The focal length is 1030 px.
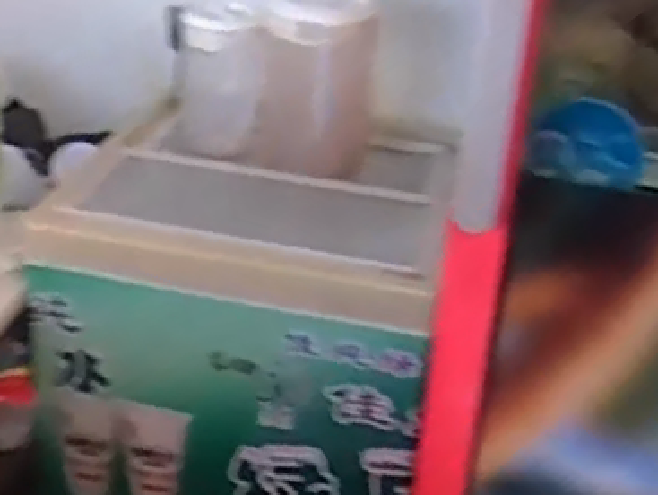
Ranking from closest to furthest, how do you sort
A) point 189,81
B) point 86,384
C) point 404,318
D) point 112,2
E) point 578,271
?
point 578,271, point 404,318, point 86,384, point 189,81, point 112,2

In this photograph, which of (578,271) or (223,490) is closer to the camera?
(578,271)

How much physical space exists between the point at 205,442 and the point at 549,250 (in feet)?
2.308

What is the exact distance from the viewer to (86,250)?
1.450m

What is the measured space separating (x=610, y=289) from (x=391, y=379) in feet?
1.468

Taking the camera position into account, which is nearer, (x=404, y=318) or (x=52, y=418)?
(x=404, y=318)

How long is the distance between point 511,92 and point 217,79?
2.942ft

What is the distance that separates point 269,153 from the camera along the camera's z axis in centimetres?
163.2

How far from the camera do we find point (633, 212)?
0.984 metres

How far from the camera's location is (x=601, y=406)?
42.36 inches

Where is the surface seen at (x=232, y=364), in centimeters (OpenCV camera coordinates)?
(-13.6, 16.5, 145.0)

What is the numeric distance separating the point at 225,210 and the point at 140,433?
14.74 inches

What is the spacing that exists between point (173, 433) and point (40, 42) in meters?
0.949

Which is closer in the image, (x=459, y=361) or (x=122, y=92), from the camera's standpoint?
(x=459, y=361)

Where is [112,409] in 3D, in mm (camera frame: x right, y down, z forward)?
(-315, 235, 1503)

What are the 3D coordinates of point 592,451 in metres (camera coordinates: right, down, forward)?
(0.280, 0.216, 1.098)

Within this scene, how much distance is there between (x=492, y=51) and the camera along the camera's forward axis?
88.6 centimetres

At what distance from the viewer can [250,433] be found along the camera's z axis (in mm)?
1494

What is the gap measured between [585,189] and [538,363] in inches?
7.60

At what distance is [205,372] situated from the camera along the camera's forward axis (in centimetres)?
146.4

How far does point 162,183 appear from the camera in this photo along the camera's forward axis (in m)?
1.647

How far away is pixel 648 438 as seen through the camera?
3.548 ft

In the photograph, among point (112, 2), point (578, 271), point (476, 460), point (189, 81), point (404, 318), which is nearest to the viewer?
point (578, 271)
